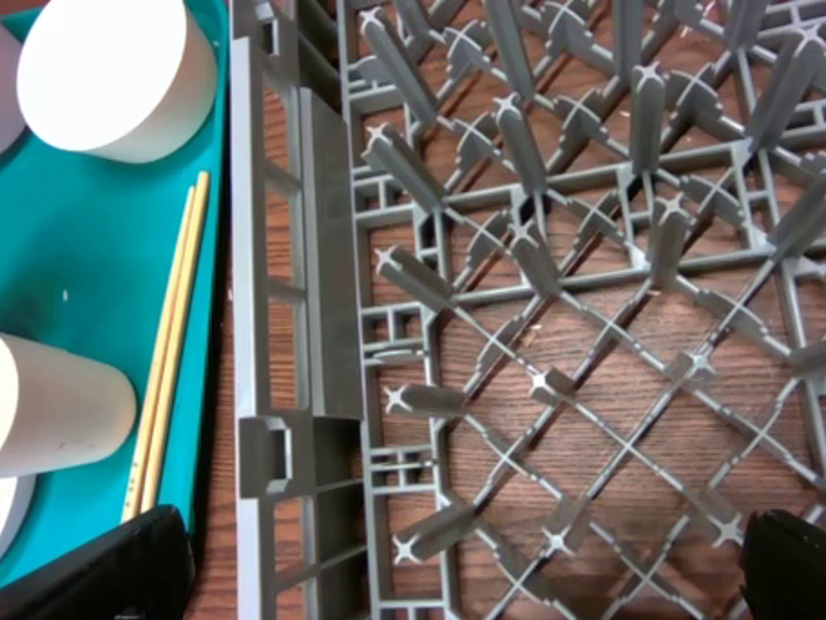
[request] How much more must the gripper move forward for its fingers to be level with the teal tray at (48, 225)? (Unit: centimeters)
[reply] Approximately 30.7 centimetres.
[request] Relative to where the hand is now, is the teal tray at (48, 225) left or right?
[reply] Left.
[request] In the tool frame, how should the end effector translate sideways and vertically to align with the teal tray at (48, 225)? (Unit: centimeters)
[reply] 28.2 centimetres to the left, 3.0 centimetres down.
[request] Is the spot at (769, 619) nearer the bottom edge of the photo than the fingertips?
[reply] Yes.
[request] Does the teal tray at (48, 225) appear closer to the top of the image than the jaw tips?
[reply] Yes.
